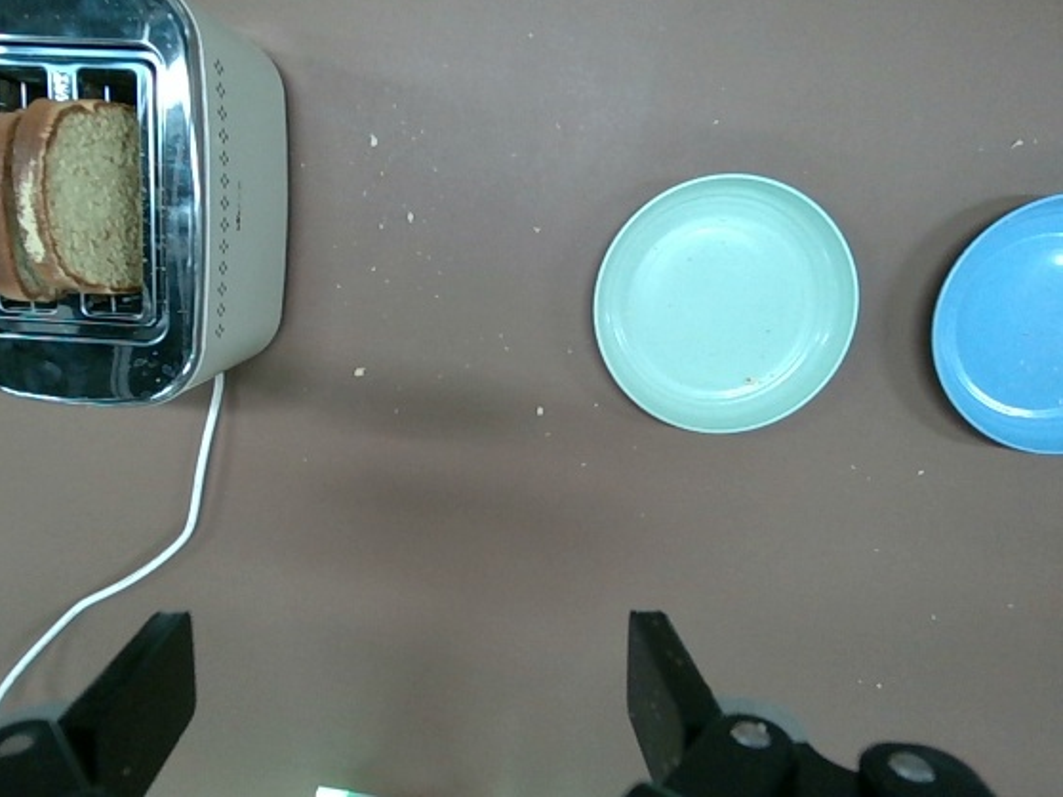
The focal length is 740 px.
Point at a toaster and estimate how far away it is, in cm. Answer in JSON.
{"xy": [61, 29], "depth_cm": 40.2}
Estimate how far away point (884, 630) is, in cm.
61.6
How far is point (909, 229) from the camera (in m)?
0.56
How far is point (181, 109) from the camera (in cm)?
40.9
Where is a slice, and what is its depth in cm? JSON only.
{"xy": [79, 204], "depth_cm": 40.1}
